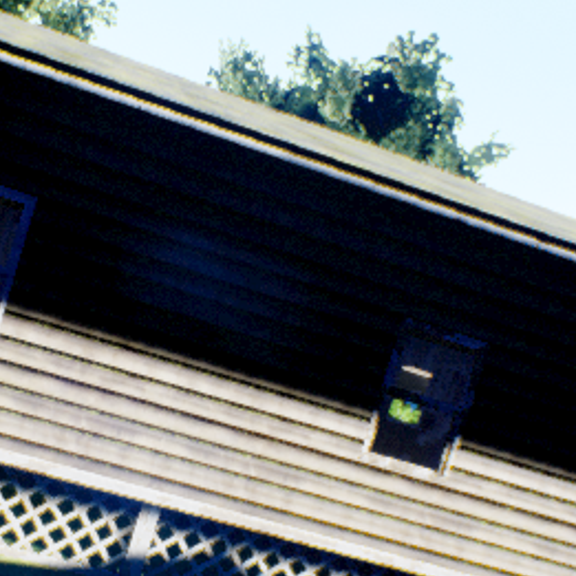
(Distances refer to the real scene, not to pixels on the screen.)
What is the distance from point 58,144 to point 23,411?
265 centimetres

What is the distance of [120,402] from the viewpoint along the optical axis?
690 centimetres

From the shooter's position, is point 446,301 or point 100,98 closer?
point 100,98

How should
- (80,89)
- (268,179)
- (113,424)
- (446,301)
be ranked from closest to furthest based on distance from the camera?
(80,89) → (113,424) → (268,179) → (446,301)

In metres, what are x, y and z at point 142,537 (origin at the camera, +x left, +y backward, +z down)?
(1.49, -6.95, 2.58)

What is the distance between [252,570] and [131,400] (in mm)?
3400

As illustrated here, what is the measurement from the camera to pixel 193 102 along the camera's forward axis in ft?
21.7

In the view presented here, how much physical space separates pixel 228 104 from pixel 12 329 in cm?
404

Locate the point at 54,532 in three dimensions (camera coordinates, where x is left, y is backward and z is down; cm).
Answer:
(272, -772, 287)

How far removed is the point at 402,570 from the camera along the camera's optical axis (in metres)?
7.84

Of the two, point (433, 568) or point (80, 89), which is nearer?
point (80, 89)

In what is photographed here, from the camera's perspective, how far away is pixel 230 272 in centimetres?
724

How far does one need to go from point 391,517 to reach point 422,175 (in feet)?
13.8

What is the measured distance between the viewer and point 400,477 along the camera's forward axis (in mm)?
7763

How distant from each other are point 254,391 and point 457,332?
230 centimetres

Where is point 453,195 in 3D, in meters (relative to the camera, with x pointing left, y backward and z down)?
(-1.55, -7.32, -0.86)

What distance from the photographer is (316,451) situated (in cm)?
749

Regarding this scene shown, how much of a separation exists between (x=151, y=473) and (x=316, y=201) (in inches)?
129

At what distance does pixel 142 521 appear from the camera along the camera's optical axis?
274 inches

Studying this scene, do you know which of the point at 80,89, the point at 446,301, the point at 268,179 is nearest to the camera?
the point at 80,89

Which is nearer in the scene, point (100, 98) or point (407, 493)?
point (100, 98)

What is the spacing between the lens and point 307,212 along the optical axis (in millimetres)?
7479

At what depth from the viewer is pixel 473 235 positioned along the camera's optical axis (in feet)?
24.7
